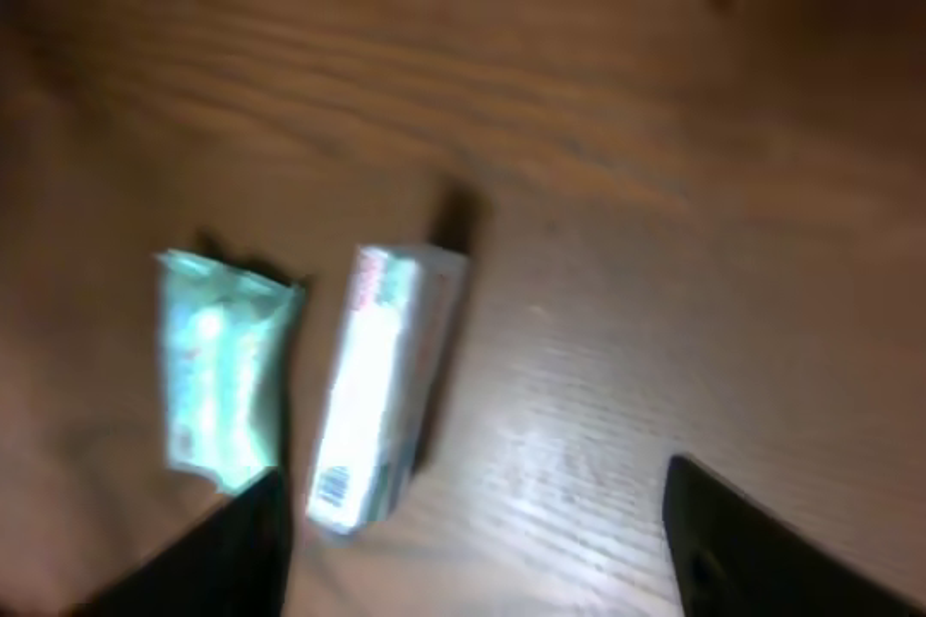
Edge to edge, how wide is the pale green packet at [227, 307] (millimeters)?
~62 mm
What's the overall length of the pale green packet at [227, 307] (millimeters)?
~113 mm
